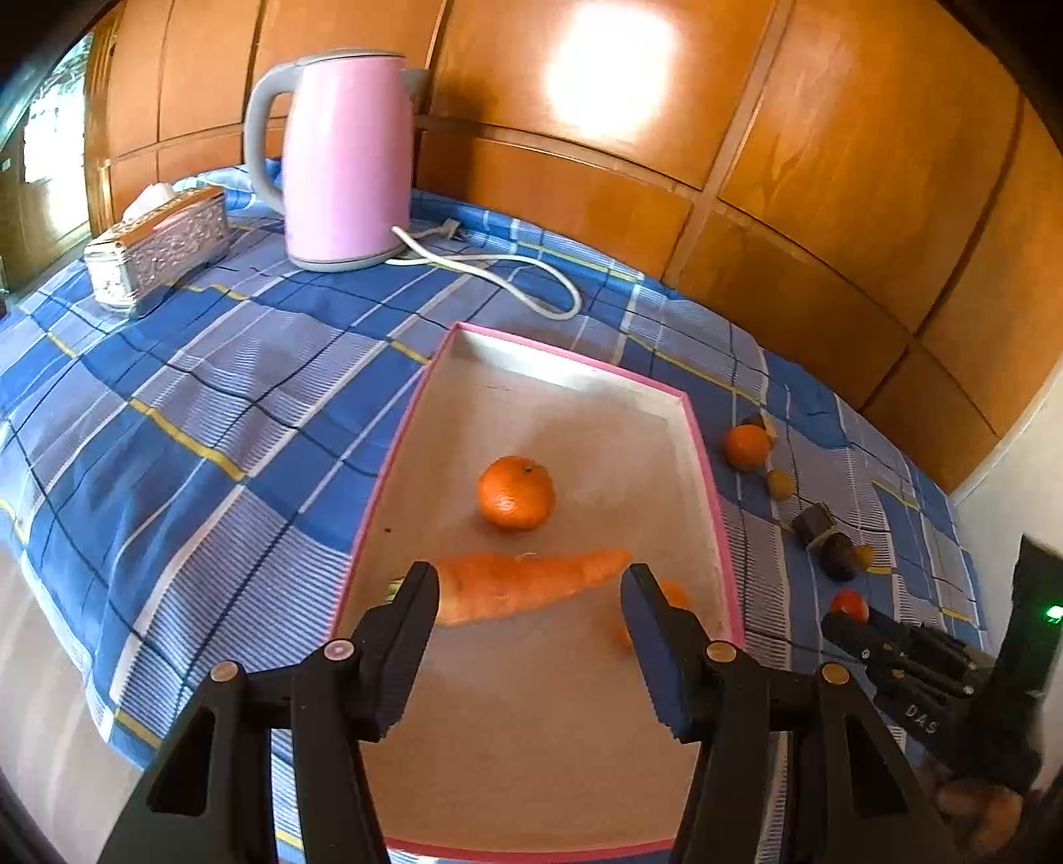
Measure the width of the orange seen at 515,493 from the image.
approximately 3.7 cm

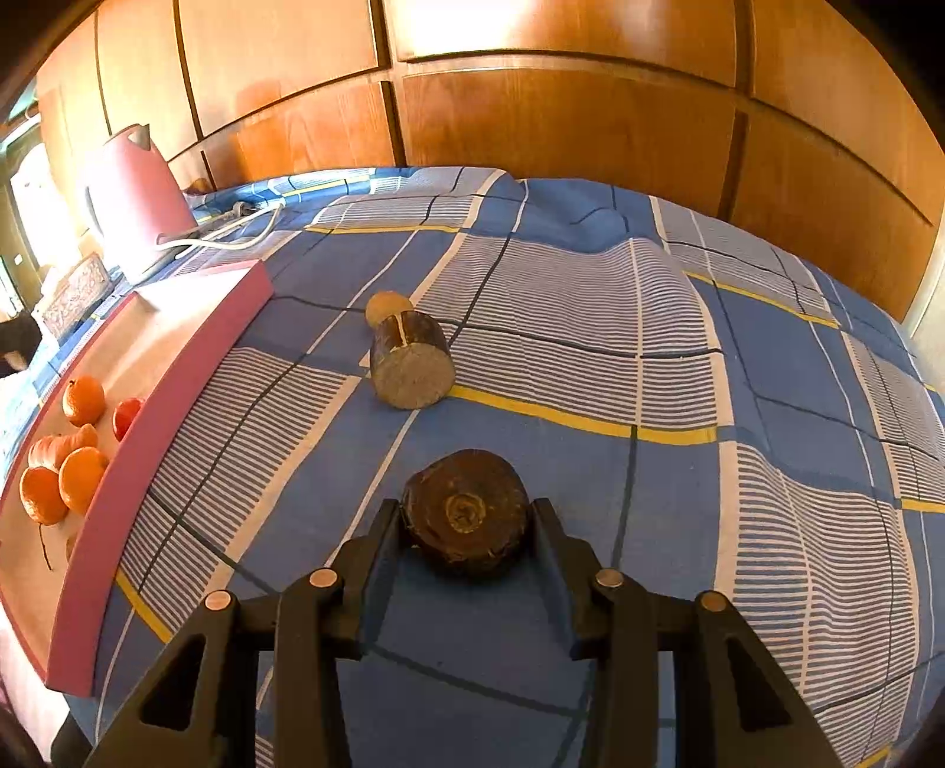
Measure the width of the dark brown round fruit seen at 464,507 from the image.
approximately 3.7 cm

